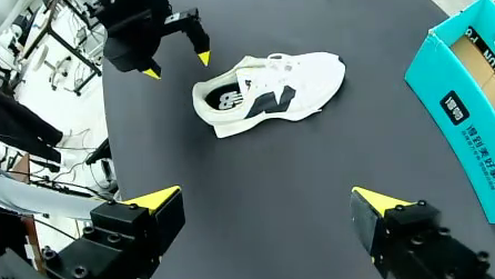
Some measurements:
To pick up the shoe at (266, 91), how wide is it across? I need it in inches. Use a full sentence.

The shoe at (266, 91) is roughly 4.4 inches across.

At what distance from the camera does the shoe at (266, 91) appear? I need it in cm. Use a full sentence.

The z-distance from the camera to the shoe at (266, 91) is 38.6 centimeters.

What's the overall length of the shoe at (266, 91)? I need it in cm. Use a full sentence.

The length of the shoe at (266, 91) is about 28.6 centimeters.

